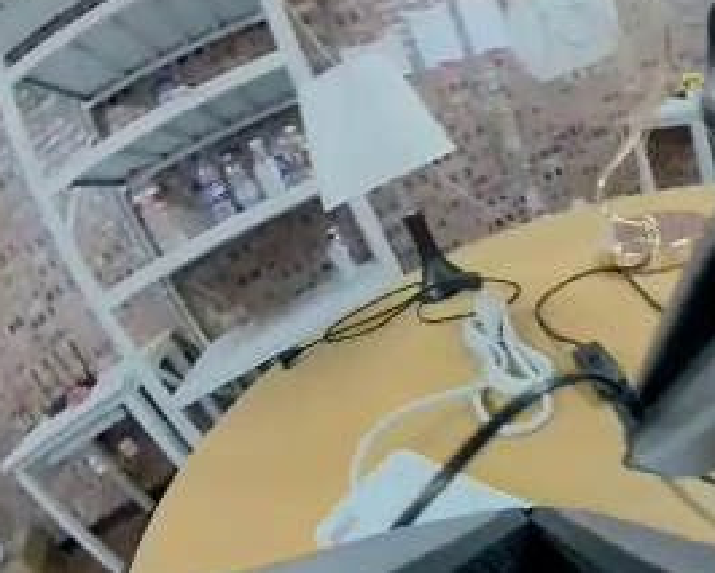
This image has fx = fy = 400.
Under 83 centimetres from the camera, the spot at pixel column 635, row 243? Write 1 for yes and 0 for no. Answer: 1
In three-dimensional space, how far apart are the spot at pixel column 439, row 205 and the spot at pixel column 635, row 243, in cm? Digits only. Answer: 170.1
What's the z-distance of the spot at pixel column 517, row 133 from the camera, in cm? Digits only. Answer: 200.9
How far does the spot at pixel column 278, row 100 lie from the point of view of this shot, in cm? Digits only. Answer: 183.9
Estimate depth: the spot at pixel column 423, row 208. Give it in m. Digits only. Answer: 2.068
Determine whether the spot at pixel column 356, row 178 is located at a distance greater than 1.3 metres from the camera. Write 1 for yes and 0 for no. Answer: 0
